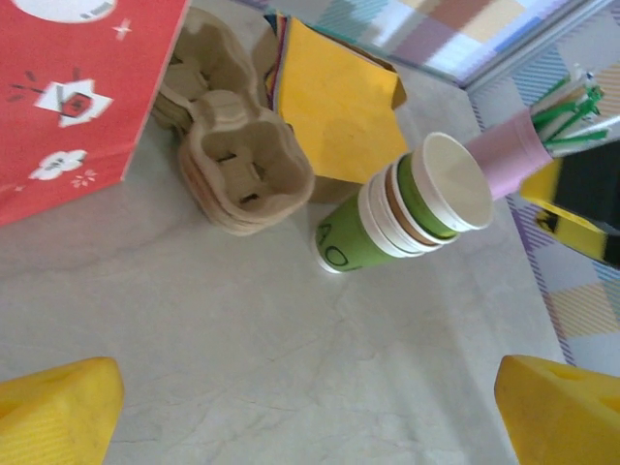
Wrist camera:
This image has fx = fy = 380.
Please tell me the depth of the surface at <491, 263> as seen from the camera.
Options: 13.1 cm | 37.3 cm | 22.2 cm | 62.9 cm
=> 62.9 cm
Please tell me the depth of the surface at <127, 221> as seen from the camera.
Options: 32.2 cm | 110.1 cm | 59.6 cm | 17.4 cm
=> 32.2 cm
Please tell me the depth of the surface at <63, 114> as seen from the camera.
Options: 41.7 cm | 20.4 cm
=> 20.4 cm
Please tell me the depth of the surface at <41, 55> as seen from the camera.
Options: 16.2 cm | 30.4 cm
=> 16.2 cm
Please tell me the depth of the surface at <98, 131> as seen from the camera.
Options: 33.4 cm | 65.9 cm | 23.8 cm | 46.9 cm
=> 23.8 cm
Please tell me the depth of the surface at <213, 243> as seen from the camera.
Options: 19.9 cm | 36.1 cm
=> 36.1 cm
